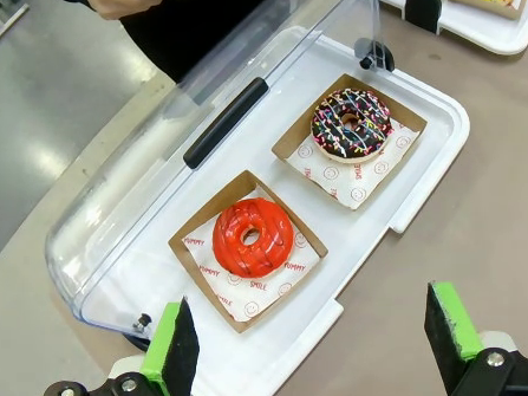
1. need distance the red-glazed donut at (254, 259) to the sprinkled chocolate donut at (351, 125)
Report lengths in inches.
around 7.5 in
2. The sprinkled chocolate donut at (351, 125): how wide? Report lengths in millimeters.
around 90 mm
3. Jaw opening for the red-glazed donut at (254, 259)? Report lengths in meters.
around 0.091 m
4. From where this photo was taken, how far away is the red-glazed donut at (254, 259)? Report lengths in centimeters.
around 44.9 cm
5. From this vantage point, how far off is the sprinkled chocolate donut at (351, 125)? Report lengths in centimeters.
around 49.7 cm
